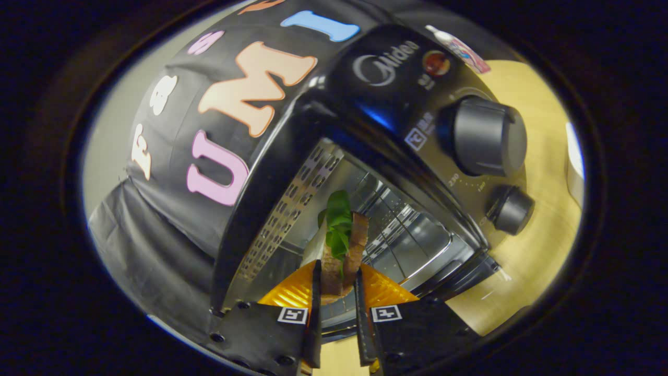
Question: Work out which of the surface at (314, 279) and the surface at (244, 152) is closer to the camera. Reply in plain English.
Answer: That's the surface at (314, 279).

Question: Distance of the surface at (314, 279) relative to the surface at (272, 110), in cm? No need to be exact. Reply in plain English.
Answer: I get 55 cm.

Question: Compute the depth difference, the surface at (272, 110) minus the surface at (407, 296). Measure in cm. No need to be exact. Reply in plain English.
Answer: The surface at (272, 110) is 38 cm farther back.

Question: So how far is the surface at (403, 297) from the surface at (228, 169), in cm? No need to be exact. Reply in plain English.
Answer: About 67 cm, straight-line.

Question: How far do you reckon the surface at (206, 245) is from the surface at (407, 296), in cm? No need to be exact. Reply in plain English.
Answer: Around 98 cm.

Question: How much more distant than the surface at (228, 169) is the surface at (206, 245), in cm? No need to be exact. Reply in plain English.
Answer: Approximately 13 cm.

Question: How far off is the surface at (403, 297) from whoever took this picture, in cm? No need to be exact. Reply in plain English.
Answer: 8 cm from the camera.

